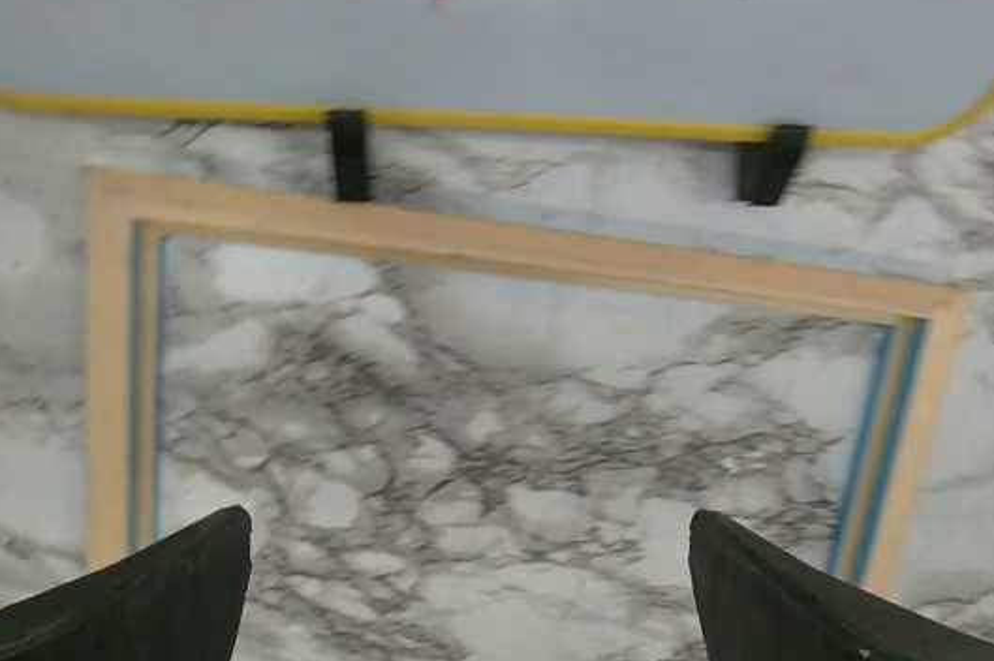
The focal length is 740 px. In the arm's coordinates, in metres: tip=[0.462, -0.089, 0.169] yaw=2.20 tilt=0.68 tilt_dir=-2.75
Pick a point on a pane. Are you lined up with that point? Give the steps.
Pane: pixel (472, 461)
Where the gripper would land, going straight down: (412, 401)
Gap right in the picture: about 0.023 m
Gap up in the picture: about -0.026 m
Picture right, in the arm's axes = (cos(yaw), sin(yaw)) = (cos(2.20), sin(2.20)) = (-0.589, 0.808)
Picture up, in the arm's axes = (-sin(yaw), cos(yaw)) = (-0.808, -0.589)
Move = gap right * picture right + gap up * picture up = 0.023 * (-0.589, 0.808) + (-0.026) * (-0.808, -0.589) = (0.007, 0.034) m
Goal = tip + move = (0.462, -0.089) + (0.007, 0.034) = (0.469, -0.055) m
Distance to move = sqrt(0.007^2 + 0.034^2) = 0.035 m
Lined up (within 0.02 m)? 0.035 >= 0.02, so no
